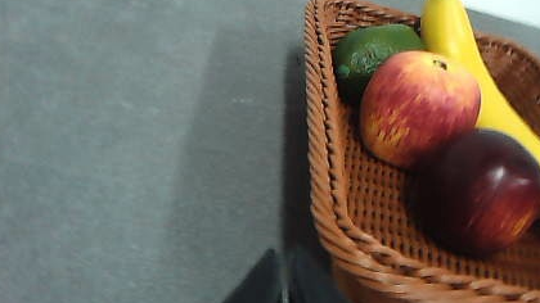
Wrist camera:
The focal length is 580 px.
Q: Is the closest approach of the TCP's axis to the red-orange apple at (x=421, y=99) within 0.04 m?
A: No
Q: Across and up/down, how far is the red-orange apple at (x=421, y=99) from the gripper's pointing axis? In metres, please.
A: 0.076 m to the right, 0.031 m down
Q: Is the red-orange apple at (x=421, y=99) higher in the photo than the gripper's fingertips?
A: Yes
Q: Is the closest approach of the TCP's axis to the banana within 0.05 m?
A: No
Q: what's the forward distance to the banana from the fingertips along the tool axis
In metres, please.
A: 0.307 m
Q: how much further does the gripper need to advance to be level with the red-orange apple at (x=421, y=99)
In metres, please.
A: 0.211 m
